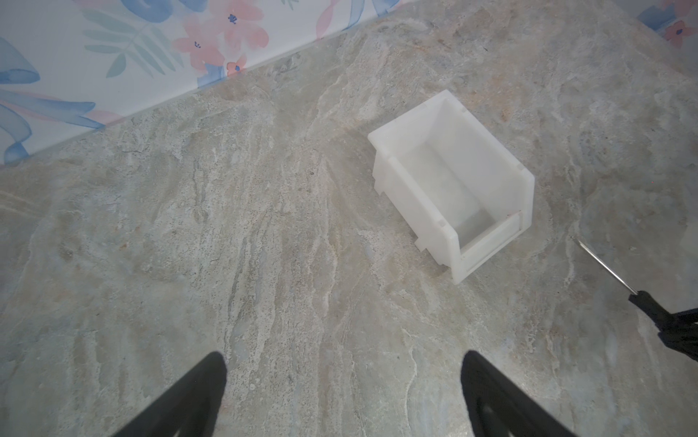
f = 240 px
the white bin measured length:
0.18 meters
